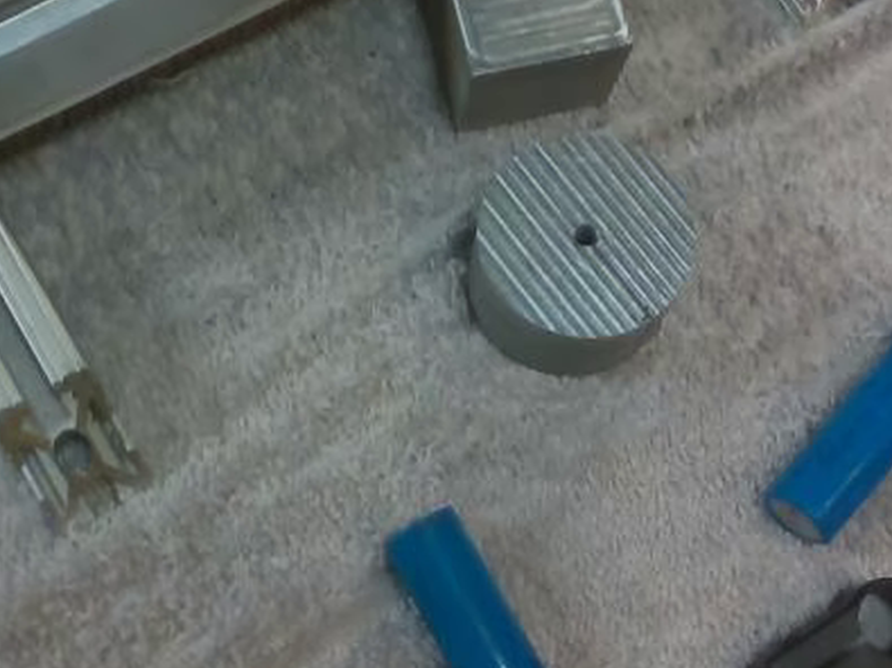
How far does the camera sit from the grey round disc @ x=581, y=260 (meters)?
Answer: 0.308
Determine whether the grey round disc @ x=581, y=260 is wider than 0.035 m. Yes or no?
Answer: Yes.
